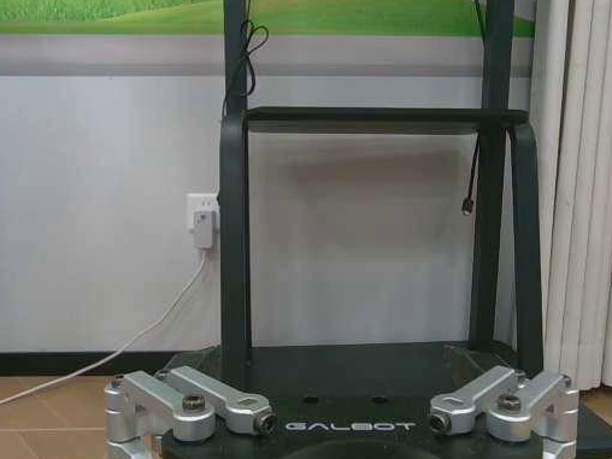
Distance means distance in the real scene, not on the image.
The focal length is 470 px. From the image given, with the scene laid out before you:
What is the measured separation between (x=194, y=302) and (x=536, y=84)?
89.0 centimetres

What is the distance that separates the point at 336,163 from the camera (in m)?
1.07

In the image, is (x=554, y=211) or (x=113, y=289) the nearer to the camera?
(x=554, y=211)

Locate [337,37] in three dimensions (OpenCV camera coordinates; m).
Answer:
(0.070, -0.416, 1.039)

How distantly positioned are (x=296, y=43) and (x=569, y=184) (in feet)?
2.10

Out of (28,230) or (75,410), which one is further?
(28,230)

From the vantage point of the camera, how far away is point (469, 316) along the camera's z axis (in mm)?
1132

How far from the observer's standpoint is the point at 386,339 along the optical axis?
1133mm

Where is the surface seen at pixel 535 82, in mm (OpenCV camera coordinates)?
(482, -308, 992)

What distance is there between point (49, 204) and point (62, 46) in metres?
0.34

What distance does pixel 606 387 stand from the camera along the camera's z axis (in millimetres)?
1035

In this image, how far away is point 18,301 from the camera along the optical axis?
1.10m

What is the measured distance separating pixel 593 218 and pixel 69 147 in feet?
3.69

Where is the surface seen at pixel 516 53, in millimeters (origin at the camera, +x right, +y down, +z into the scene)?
(465, -389, 1049)

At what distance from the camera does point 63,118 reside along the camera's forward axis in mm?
1047

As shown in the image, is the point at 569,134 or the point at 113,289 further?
the point at 113,289

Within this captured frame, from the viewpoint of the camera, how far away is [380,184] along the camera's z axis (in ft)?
3.56

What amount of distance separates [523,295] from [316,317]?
47.7 centimetres

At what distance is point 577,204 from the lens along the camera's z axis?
94.6 centimetres

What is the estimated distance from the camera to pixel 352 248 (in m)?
1.10

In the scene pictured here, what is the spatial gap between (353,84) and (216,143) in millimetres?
331
